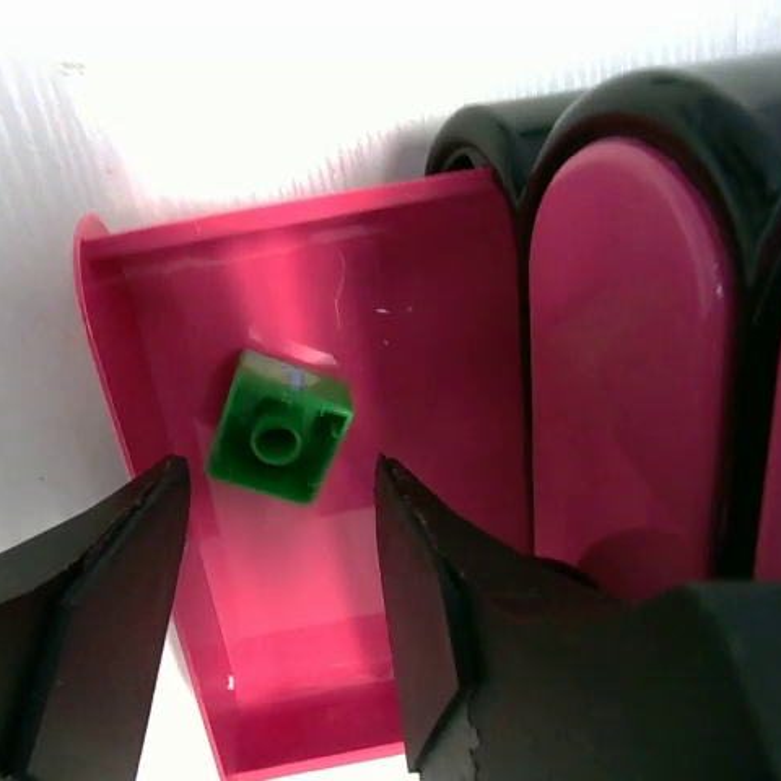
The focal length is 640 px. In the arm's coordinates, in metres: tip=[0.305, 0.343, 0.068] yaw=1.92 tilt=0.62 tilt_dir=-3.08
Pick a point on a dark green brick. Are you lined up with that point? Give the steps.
Dark green brick: pixel (280, 428)
Where the gripper would land if it went straight down: (271, 447)
Gap right in the image ≈ 0.003 m
Gap up in the image ≈ 0.003 m
Image right, in the arm's axes = (cos(yaw), sin(yaw)) = (cos(1.92), sin(1.92)) = (-0.342, 0.940)
Image up, in the arm's axes = (-sin(yaw), cos(yaw)) = (-0.940, -0.342)
Move = gap right × image right + gap up × image up = 0.003 × (-0.342, 0.940) + 0.003 × (-0.940, -0.342) = (-0.004, 0.002) m
New position = tip + move = (0.305, 0.343) + (-0.004, 0.002) = (0.301, 0.345) m
Distance to move = √((-0.004)² + 0.002²) = 0.004 m
Lined up (within 0.02 m)? 0.004 < 0.02, so yes
